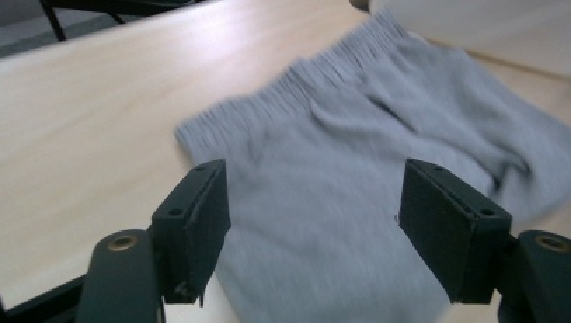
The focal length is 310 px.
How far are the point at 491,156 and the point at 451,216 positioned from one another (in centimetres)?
26.8

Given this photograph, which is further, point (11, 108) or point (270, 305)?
point (11, 108)

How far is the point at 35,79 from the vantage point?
0.931 ft

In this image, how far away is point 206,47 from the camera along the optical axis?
325mm

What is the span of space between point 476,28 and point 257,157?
0.925 ft

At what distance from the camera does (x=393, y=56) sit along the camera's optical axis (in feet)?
1.132

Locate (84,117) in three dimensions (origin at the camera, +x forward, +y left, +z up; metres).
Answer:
(0.268, 0.178, 0.039)

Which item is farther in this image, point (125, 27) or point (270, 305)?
point (125, 27)

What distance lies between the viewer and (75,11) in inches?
51.77

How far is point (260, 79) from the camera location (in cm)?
30.9

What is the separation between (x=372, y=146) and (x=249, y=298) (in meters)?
0.167

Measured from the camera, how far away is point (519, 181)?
277 mm

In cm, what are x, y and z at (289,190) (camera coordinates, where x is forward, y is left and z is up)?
(25.1, -0.3, -2.4)

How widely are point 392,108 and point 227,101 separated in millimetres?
163

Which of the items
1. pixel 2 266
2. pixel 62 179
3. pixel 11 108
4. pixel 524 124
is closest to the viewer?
pixel 2 266

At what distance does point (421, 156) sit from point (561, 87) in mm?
217

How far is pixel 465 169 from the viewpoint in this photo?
0.913 feet

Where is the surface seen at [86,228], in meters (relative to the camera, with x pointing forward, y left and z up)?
(0.220, 0.145, -0.049)

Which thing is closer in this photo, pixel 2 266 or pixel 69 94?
pixel 2 266

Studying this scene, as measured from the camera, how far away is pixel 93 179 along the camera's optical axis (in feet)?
0.786

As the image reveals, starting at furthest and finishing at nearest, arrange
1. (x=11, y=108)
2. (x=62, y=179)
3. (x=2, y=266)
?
(x=11, y=108) → (x=62, y=179) → (x=2, y=266)

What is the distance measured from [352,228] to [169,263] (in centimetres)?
19.4

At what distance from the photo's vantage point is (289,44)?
340mm
